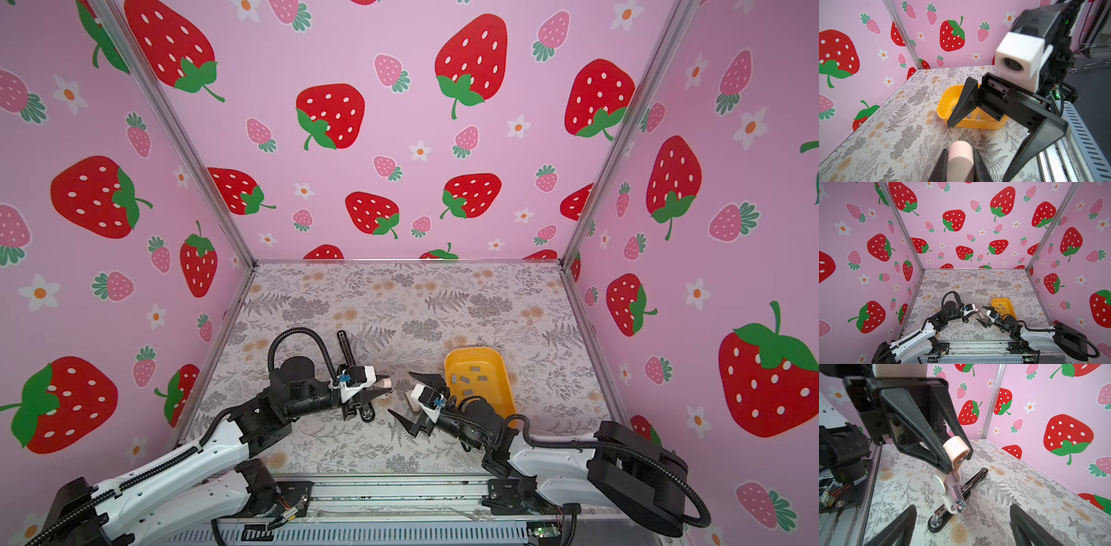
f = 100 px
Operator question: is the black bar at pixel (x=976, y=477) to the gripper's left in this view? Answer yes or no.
No.
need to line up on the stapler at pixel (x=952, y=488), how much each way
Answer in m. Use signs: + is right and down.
(-0.010, -0.006)
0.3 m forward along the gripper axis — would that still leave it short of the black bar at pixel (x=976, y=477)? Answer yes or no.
No.
